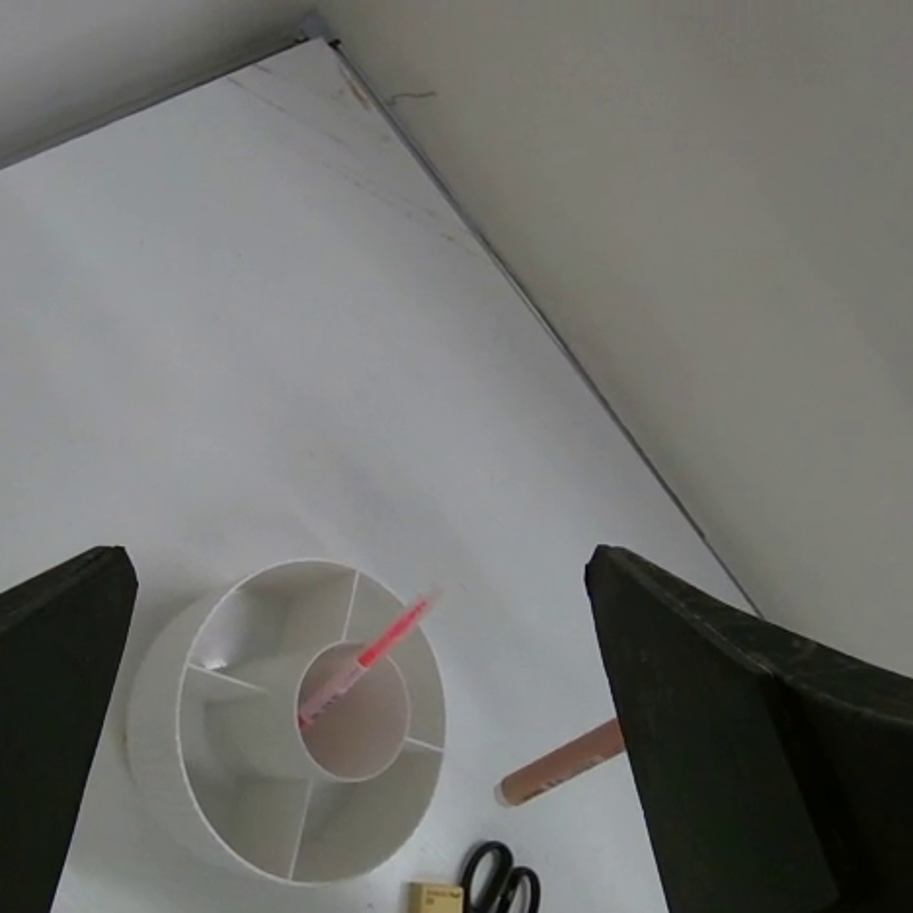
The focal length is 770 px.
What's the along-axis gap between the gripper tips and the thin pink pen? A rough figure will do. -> 63 mm or so.
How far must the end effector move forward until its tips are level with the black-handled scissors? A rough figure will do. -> 19 mm in the pointing direction.
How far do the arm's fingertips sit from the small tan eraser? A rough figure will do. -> approx 390 mm
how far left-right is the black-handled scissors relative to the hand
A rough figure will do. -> 71 mm to the right or so.
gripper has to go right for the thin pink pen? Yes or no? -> no
